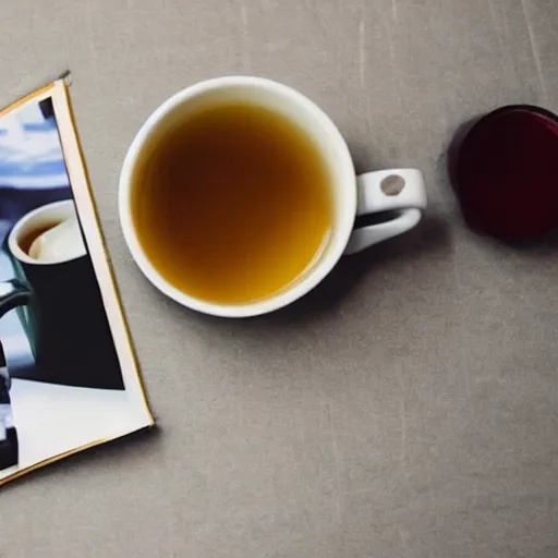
[INFO] point (193, 183) distance to camera (centimetres): 50.9
[INFO] camera range to the cup rim located at (288, 291) (centimetres): 49.1
[INFO] the mug handle located at (387, 199)–the white ceramic mug located at (337, 161) distance (centimetres): 2.5
[INFO] the mug handle located at (387, 199) distance from viewpoint (centimetres): 48.1
[INFO] the white ceramic mug located at (337, 161) z-depth (centimetres): 49.1
[INFO] point (173, 215) observed depth (centimetres): 50.7
[INFO] camera-to-point (121, 31) distance (centimetres): 52.8
